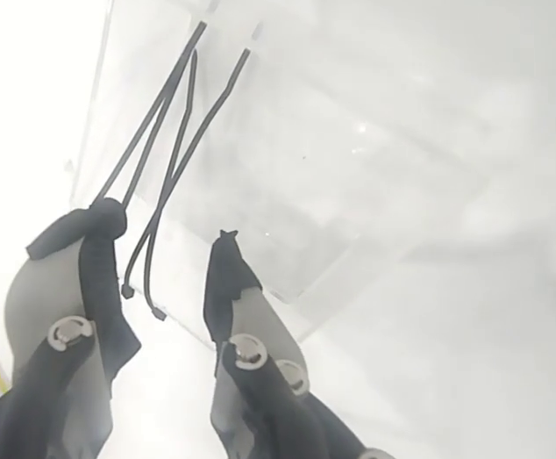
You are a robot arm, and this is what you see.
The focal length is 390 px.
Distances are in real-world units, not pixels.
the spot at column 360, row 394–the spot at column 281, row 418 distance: 4.6 inches
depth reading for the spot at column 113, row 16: 5.6 inches
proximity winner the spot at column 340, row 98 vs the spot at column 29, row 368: The spot at column 29, row 368
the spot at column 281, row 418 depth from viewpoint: 3.1 inches
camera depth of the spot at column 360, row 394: 7.2 inches
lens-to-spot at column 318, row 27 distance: 5.0 inches
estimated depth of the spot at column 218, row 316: 4.4 inches
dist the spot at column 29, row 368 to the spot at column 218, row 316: 2.1 inches
